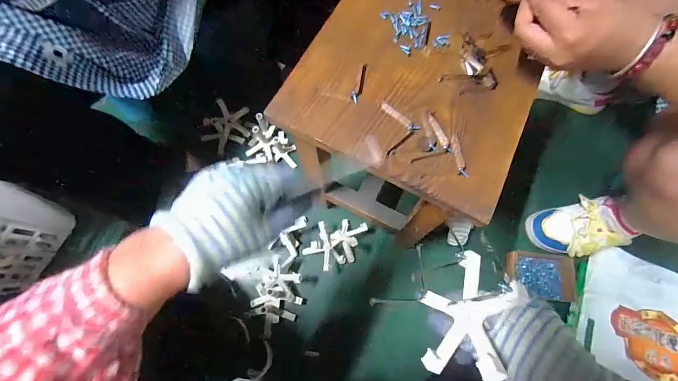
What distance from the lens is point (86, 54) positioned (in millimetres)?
527

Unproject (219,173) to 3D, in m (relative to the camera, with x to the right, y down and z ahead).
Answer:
(-0.093, -0.013, 0.253)

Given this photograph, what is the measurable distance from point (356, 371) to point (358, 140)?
553 millimetres

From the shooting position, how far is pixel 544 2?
0.320 meters

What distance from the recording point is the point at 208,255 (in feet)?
0.785

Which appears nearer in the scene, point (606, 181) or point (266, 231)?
point (266, 231)

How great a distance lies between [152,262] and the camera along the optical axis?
241 millimetres

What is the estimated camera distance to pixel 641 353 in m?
0.655

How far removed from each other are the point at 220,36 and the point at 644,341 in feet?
3.721

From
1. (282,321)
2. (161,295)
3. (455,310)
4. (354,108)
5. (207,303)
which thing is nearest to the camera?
(161,295)

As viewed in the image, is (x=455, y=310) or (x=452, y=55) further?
(x=452, y=55)

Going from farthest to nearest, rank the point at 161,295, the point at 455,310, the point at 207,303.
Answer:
1. the point at 207,303
2. the point at 455,310
3. the point at 161,295

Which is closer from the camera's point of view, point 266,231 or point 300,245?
point 266,231

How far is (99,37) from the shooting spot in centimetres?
53.3

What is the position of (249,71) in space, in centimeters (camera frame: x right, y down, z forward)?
(-21.5, -29.0, 77.2)

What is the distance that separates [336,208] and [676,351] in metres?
0.804

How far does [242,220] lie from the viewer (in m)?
0.249

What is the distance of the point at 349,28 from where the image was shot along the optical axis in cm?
42.4

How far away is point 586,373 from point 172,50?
2.305 feet

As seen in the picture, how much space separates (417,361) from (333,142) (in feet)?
1.760

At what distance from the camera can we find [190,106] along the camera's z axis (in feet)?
2.430

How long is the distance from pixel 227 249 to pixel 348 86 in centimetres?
25.3

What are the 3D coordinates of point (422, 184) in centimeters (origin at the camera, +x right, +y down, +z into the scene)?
(9.7, -0.7, 36.4)
